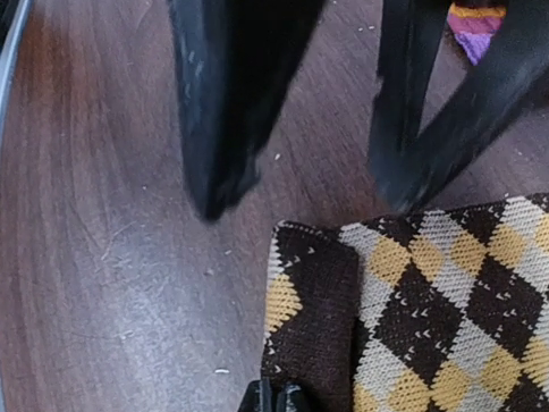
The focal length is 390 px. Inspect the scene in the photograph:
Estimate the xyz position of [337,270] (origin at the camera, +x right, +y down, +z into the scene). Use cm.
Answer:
(1.8, 1.8, 10.7)

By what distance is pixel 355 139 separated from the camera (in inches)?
5.45

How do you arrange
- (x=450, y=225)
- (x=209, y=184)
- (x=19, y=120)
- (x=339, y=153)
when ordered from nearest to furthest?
(x=209, y=184)
(x=450, y=225)
(x=339, y=153)
(x=19, y=120)

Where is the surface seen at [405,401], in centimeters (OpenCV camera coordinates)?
(3.5, 5.2, 9.0)

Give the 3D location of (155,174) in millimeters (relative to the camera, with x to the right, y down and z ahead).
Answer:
(-45, -12, 141)

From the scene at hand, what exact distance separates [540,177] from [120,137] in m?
0.170

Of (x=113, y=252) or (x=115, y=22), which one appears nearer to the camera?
(x=113, y=252)

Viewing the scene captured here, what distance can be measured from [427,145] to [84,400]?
0.125 meters

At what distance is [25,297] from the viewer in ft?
0.397

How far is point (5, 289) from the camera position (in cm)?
12.3

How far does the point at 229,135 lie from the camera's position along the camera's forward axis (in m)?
0.054

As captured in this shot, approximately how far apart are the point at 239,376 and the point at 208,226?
0.165 feet

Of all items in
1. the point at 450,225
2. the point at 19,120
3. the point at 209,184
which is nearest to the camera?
the point at 209,184

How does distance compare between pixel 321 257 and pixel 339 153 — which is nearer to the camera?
pixel 321 257

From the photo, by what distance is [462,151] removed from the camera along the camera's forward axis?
7.6 cm

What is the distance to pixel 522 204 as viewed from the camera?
0.112 meters

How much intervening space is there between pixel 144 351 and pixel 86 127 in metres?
0.103

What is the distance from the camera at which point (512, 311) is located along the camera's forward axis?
0.097m

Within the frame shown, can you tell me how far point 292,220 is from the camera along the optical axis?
0.126 m

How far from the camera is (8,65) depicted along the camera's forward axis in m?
0.193

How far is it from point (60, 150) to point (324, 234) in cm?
12.1

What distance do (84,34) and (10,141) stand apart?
0.080m

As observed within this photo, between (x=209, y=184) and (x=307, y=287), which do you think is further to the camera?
(x=307, y=287)
